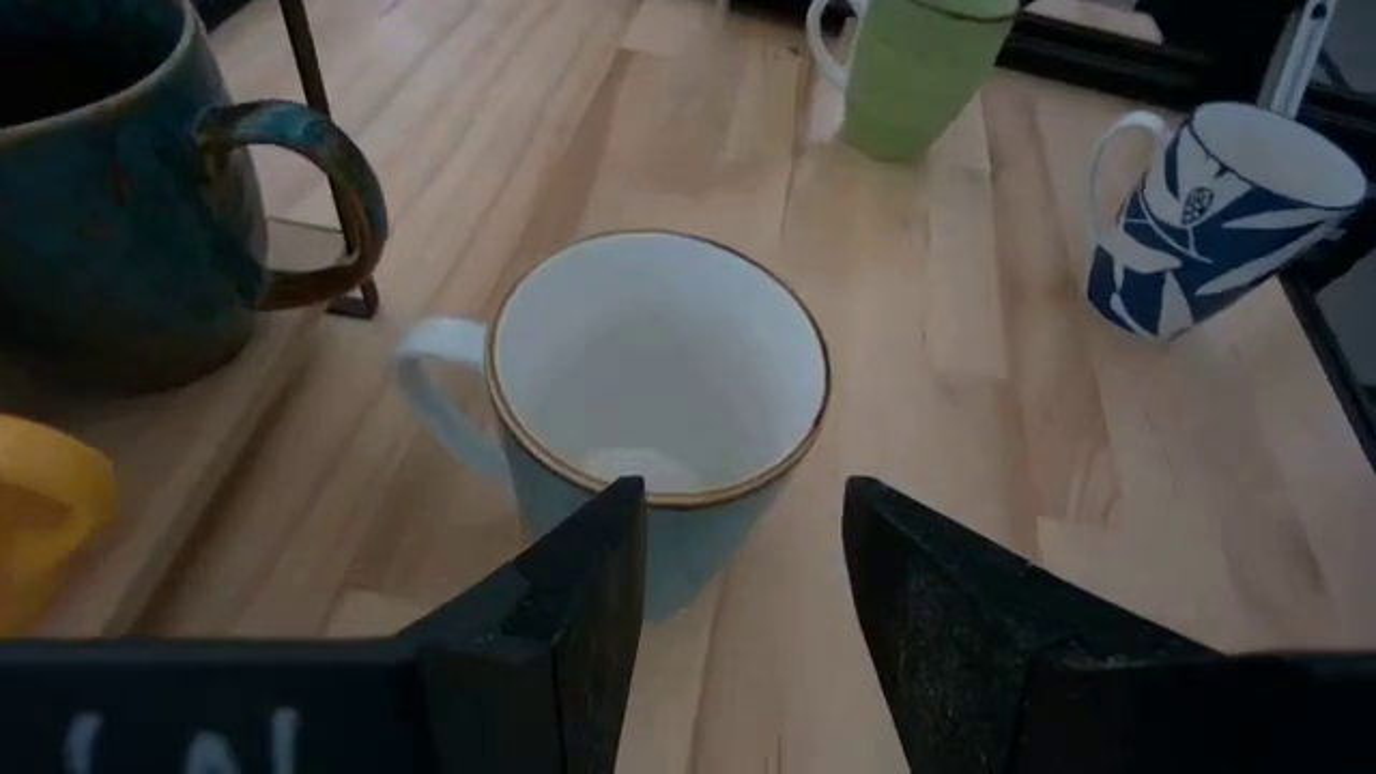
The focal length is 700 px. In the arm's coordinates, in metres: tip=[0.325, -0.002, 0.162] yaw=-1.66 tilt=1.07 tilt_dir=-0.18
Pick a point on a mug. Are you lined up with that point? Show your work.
Mug: at (656, 409)
Going straight down, the gripper lands: below the image
Gap right in the image ≈ -0.008 m
Gap up in the image ≈ 0.102 m
Image right, in the arm's axes = (cos(yaw), sin(yaw)) = (cos(-1.66), sin(-1.66)) = (-0.089, -0.996)
Image up, in the arm's axes = (-sin(yaw), cos(yaw)) = (0.996, -0.089)
Move = gap right * image right + gap up * image up = -0.008 * (-0.089, -0.996) + 0.102 * (0.996, -0.089) = (0.102, -0.001) m
Target = tip + move = (0.325, -0.002) + (0.102, -0.001) = (0.427, -0.003) m
Length of the move = sqrt(0.102^2 + (-0.001)^2) = 0.102 m
Lined up (within 0.02 m)? 0.102 >= 0.02, so no
